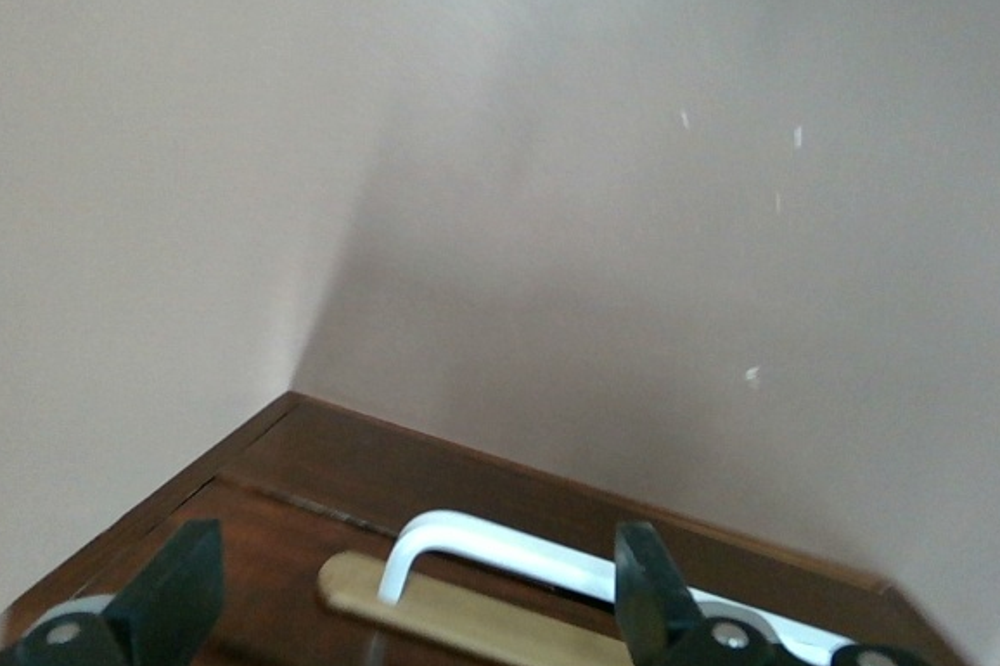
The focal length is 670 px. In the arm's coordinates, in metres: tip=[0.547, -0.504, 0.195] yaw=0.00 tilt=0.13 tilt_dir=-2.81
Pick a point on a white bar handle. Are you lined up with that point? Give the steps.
White bar handle: pixel (499, 547)
Going straight down, the gripper lands at: (489, 369)
Gap right in the picture ≈ 0.016 m
Gap up in the picture ≈ -0.021 m
Picture right, in the arm's axes = (cos(yaw), sin(yaw)) = (cos(0.00), sin(0.00)) = (1.000, 0.000)
Picture up, in the arm's axes = (-sin(yaw), cos(yaw)) = (0.000, 1.000)
Move = gap right · picture right + gap up · picture up = 0.016 · (1.000, 0.000) + (-0.021) · (0.000, 1.000) = (0.016, -0.021) m
Goal = tip + move = (0.547, -0.504) + (0.016, -0.021) = (0.563, -0.525) m
Length of the move = √(0.016² + (-0.021)²) = 0.026 m
Lined up (within 0.02 m)? 0.026 ≥ 0.02, so no
